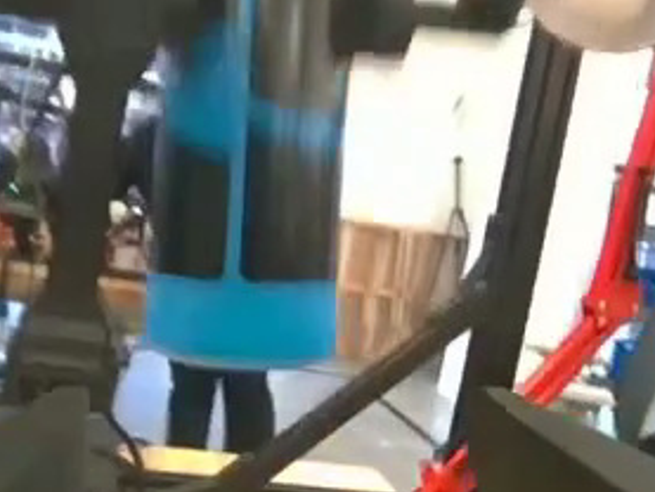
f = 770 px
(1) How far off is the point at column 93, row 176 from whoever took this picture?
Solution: The point at column 93, row 176 has a depth from the camera of 54.0 centimeters.
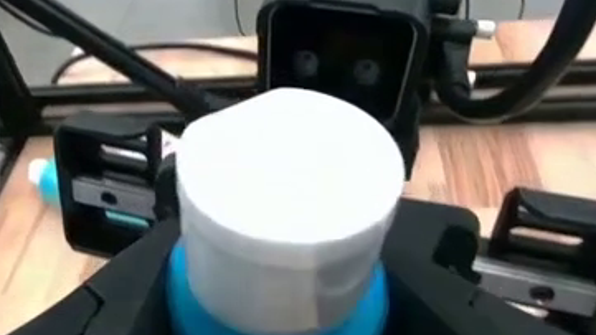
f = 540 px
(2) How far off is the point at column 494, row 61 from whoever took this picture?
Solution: The point at column 494, row 61 has a depth from the camera of 62.1 centimeters.
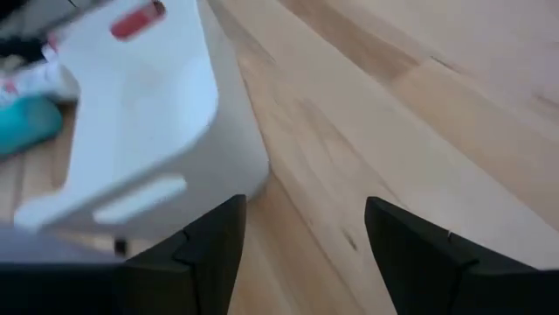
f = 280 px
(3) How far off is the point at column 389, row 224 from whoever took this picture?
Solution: The point at column 389, row 224 has a depth from the camera of 8.5 centimeters.
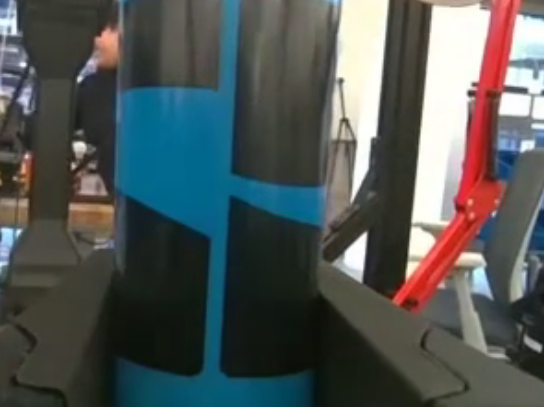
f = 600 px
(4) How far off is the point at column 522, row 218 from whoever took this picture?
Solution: The point at column 522, row 218 has a depth from the camera of 220.2 centimeters.
